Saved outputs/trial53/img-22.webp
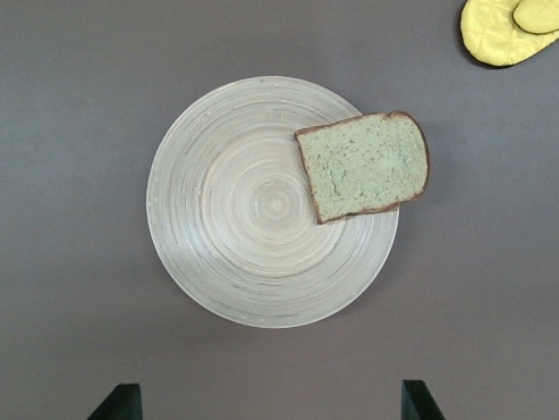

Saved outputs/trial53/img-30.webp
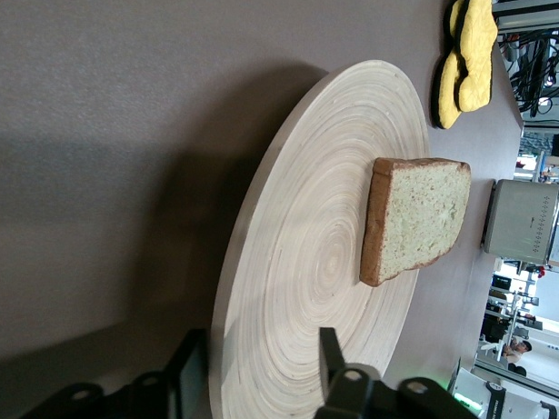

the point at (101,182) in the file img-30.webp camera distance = 14.1 cm
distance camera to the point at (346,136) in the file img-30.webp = 24.4 cm
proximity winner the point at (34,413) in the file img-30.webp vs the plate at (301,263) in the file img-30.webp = the point at (34,413) in the file img-30.webp
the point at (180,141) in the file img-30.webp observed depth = 16.7 cm
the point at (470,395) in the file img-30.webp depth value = 109.1 cm
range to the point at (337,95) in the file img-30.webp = 19.6 cm
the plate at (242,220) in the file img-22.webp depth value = 55.9 cm
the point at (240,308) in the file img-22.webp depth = 54.6 cm
